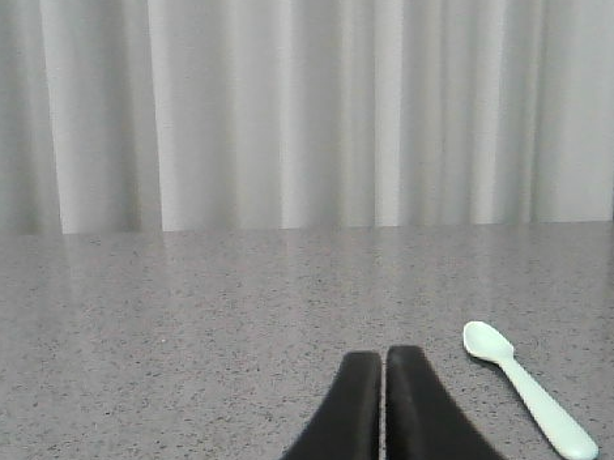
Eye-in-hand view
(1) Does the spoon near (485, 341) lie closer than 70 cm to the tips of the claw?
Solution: Yes.
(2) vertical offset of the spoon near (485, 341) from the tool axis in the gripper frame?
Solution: Down by 16.8 cm.
